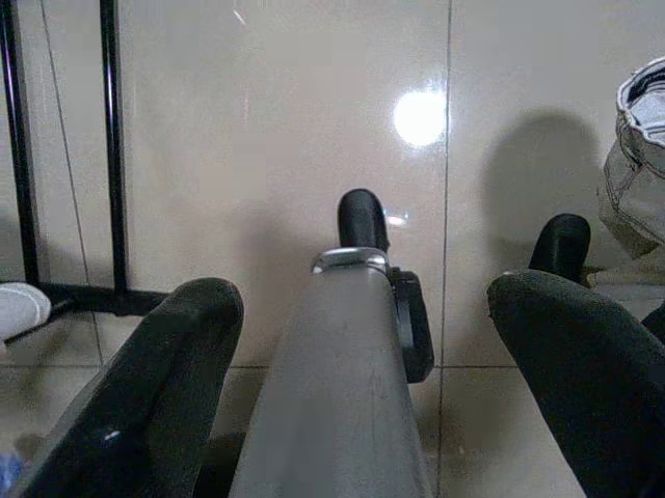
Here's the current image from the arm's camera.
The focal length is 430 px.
| pixel (22, 295) distance from viewpoint | 51.1 centimeters. |
| Distance (pixel (444, 80), pixel (82, 57)) | 50.3 centimeters. |
| lens-to-pixel (82, 57) distance | 58.7 centimeters. |
